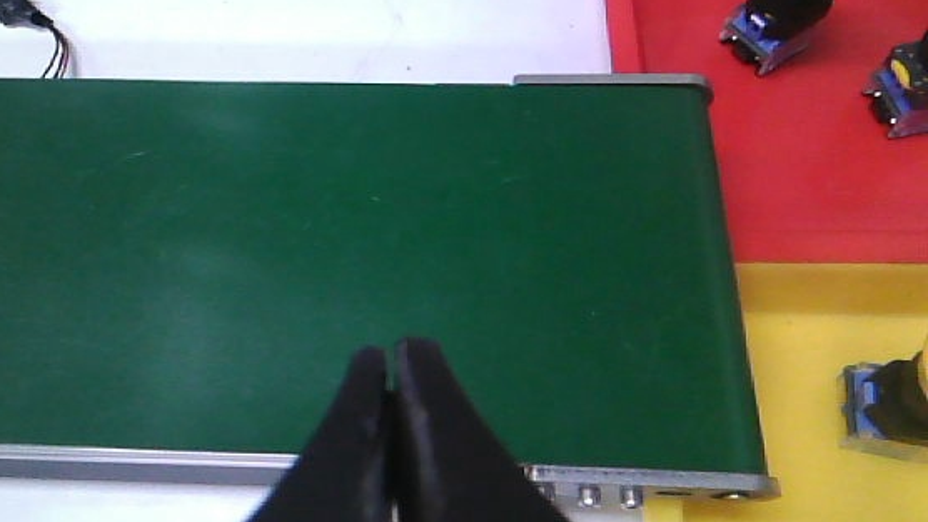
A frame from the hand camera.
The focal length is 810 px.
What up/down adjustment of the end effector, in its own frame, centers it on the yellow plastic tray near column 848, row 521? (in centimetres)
down by 15.2 cm
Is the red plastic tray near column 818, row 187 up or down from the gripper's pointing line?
down
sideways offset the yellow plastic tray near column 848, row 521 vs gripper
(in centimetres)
right by 16.7 cm
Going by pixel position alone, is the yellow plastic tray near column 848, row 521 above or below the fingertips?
below
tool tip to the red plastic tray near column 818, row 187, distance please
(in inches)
approx. 12.4 in
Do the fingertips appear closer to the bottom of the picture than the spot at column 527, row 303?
yes
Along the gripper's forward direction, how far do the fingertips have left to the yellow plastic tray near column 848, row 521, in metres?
approx. 0.140 m
